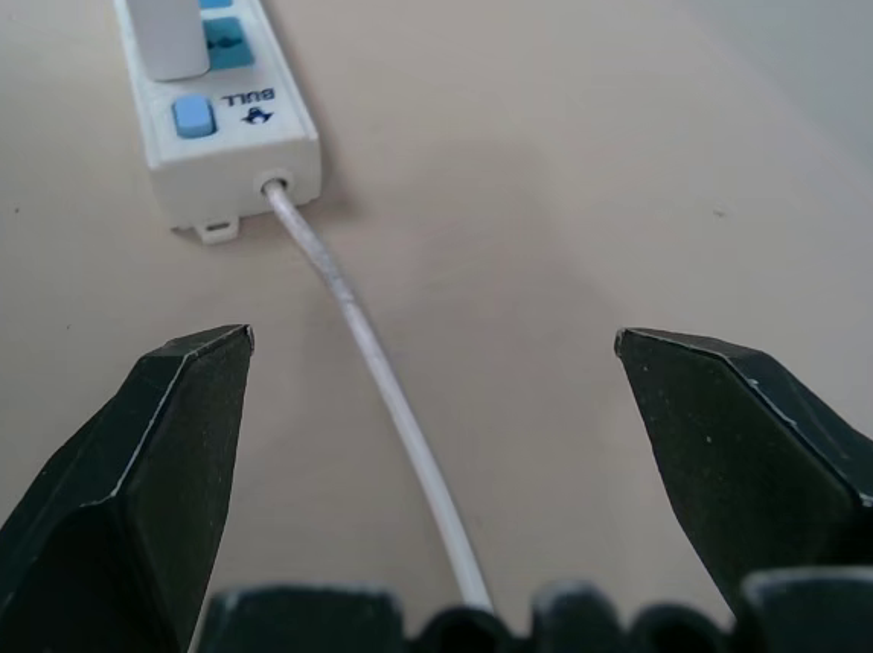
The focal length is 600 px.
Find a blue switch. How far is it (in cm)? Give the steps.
Pixel: (192, 116)
Endpoints: (172, 116), (214, 116)
Span in the image = 214 - 172 = 42 px
Real span ≈ 1.3 cm
Distance from the camera = focal length · real span / span in the image = 600 · 1.3 / 42 = 18.6 cm
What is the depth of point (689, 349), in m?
0.08
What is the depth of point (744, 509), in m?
0.07
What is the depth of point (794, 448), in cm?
6.3
